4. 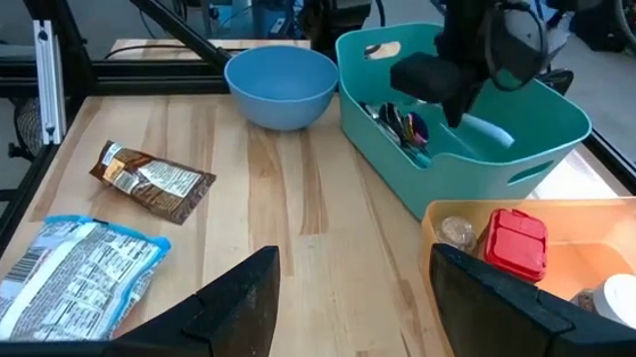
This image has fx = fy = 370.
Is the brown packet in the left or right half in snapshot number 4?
Left
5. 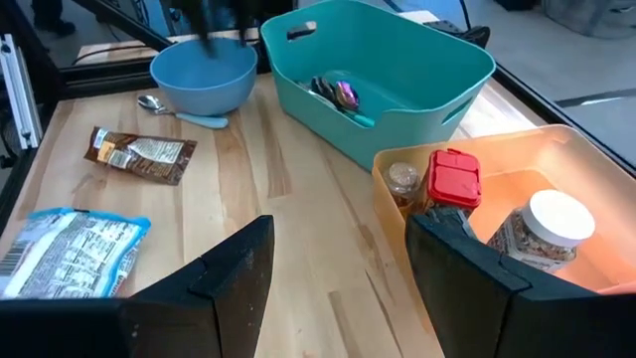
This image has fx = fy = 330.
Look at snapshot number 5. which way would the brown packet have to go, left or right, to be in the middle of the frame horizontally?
Right
